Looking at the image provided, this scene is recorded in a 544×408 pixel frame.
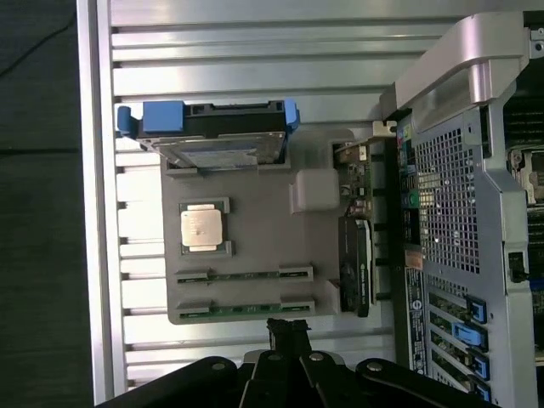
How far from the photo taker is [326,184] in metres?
0.236

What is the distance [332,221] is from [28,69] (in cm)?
139.5

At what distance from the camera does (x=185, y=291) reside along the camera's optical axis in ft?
1.200

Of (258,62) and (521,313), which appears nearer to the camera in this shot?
(521,313)

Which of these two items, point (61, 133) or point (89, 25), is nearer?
point (89, 25)

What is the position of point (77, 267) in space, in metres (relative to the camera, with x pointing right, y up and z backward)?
(-0.697, -0.214, -1.195)

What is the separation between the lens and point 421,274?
350 mm

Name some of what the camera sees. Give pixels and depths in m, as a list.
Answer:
- silver-gold processor (201, 228): 0.354 m
- plain grey tray (256, 246): 0.368 m

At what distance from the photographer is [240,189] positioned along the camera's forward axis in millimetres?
369

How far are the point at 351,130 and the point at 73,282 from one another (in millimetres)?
1196

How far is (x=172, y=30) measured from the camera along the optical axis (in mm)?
382

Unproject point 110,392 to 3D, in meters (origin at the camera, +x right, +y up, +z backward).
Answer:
(-0.179, -0.206, -0.370)

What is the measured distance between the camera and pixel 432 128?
0.974 ft

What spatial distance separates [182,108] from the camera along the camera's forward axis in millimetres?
219

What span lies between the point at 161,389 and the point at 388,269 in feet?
1.100

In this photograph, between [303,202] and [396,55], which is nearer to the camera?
[303,202]

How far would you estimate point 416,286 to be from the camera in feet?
1.196

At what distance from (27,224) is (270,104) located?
131.9 cm
